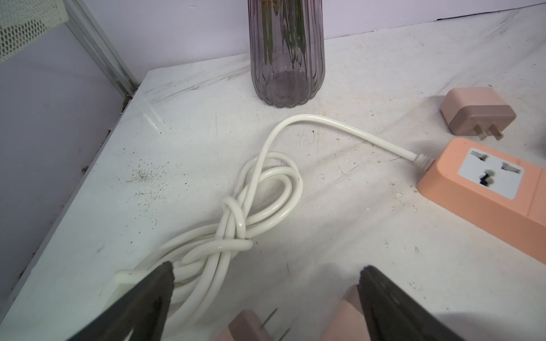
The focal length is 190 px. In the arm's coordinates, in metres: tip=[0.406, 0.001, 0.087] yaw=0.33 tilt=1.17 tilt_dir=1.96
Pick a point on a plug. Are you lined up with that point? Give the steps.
Plug: at (248, 326)
Going straight down, the gripper lands at: (282, 298)
Gap right in the image ≈ -0.019 m
Gap up in the image ≈ -0.017 m
Image right, in the arm's axes = (cos(yaw), sin(yaw)) = (cos(0.33), sin(0.33)) = (0.946, 0.324)
Image up, in the arm's axes = (-sin(yaw), cos(yaw)) = (-0.324, 0.946)
Move = gap right × image right + gap up × image up = -0.019 × (0.946, 0.324) + (-0.017) × (-0.324, 0.946) = (-0.012, -0.022) m
New position = tip + move = (0.406, 0.001) + (-0.012, -0.022) = (0.394, -0.021) m
Distance to move = √((-0.012)² + (-0.022)²) = 0.025 m
Lined up (within 0.02 m)? 0.025 ≥ 0.02, so no
